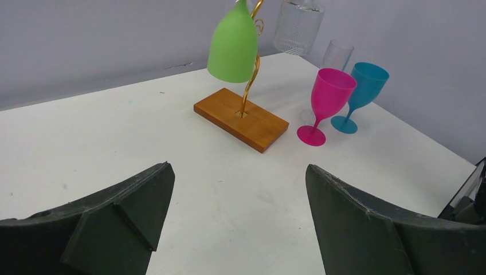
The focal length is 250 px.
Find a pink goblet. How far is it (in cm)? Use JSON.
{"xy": [326, 89], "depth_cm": 50.2}
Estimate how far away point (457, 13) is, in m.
0.615
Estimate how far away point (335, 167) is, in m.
0.562
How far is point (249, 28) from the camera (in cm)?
37.9
